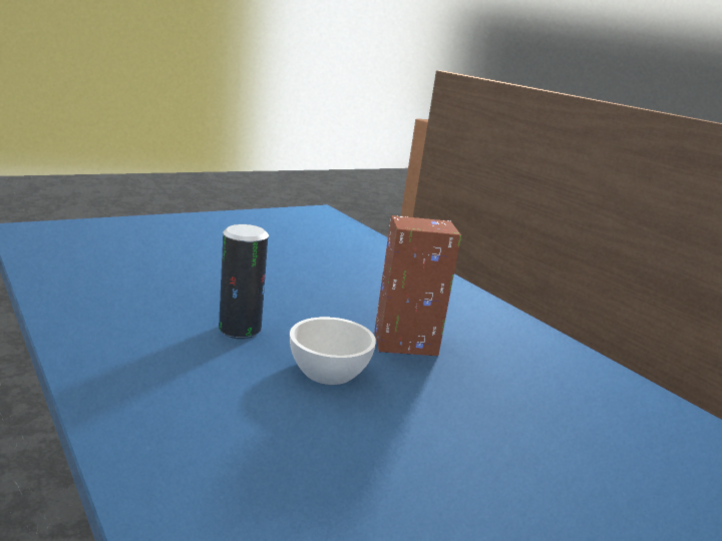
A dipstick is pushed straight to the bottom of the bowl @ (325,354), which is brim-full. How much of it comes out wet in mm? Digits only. 40
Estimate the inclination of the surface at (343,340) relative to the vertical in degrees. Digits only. 22
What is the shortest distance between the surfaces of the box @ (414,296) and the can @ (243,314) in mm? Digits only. 148
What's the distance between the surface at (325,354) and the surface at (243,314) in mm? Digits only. 141
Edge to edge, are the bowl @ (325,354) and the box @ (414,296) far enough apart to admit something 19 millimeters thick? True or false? True.
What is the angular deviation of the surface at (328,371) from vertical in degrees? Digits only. 20
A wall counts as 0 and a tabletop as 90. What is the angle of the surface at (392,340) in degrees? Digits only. 0
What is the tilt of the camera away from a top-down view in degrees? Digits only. 69
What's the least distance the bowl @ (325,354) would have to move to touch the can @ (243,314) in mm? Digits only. 64
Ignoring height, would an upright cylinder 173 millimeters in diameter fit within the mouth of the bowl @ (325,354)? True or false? False.
